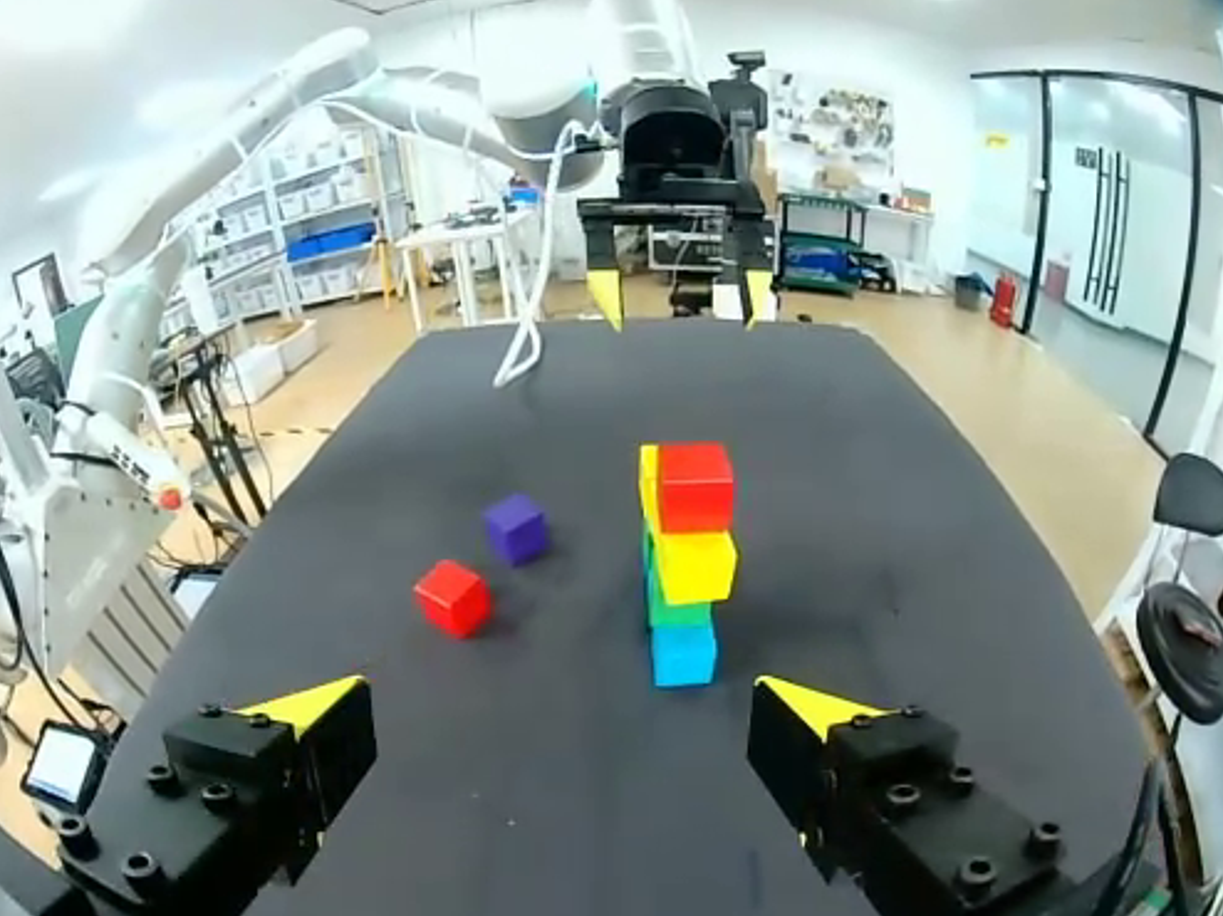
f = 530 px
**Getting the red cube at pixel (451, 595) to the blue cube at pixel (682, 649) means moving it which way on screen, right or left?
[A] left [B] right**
[B]

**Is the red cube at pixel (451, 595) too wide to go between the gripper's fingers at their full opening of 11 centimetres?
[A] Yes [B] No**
[B]

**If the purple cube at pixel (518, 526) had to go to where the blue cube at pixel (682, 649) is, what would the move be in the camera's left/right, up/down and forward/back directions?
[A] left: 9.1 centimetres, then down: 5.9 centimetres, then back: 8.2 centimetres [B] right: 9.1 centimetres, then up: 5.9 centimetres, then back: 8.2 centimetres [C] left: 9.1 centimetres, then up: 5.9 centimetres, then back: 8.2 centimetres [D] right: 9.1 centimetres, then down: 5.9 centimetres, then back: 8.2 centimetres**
[D]

